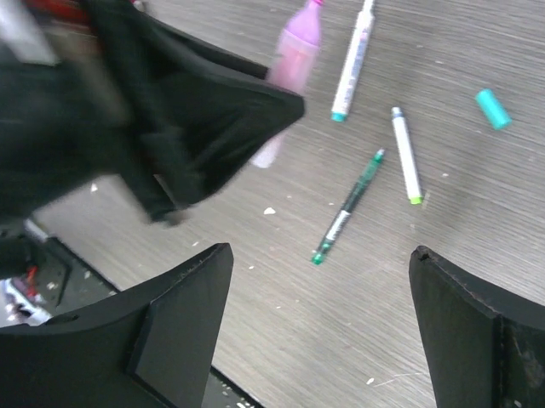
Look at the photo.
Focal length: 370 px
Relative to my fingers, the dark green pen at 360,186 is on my right.
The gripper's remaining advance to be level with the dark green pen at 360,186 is 5.4 in.
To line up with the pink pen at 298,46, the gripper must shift left.
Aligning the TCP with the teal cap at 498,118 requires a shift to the right.
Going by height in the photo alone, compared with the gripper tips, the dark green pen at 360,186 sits higher.
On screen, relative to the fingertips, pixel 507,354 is lower.
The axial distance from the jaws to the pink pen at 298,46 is 4.1 in.
